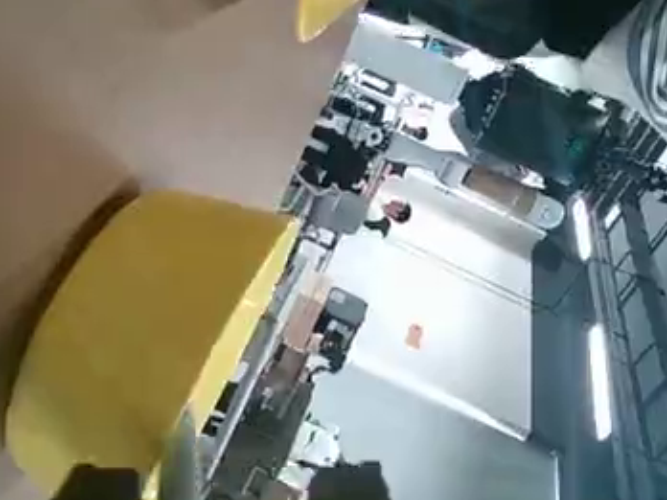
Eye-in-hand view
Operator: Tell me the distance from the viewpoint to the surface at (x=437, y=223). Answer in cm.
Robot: Maybe 710.1 centimetres.
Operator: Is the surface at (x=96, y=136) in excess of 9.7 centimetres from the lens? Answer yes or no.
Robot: Yes
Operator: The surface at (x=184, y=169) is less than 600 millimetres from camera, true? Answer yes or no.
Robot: Yes
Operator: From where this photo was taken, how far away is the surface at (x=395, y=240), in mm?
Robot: Its depth is about 6833 millimetres.
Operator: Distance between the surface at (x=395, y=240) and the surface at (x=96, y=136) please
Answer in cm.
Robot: Around 668.3 centimetres, point to point.
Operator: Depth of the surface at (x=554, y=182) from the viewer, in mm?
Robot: Around 2154 millimetres.
